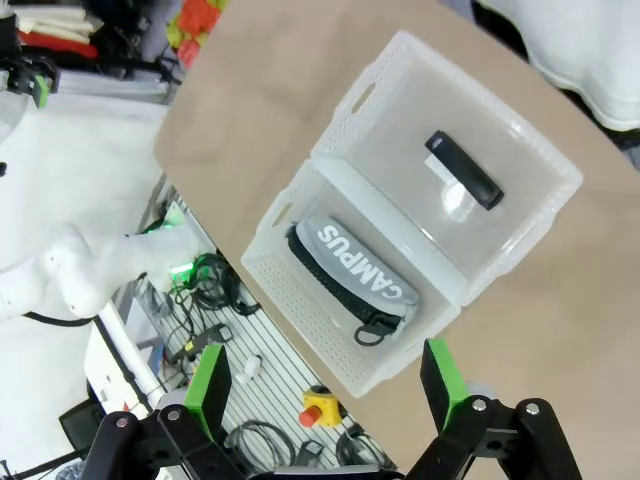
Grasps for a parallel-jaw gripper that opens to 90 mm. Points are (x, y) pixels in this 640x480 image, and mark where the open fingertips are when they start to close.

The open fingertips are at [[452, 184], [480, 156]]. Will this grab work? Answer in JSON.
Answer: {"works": true}

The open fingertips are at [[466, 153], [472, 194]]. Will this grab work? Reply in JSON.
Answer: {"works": false, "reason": "too_narrow"}

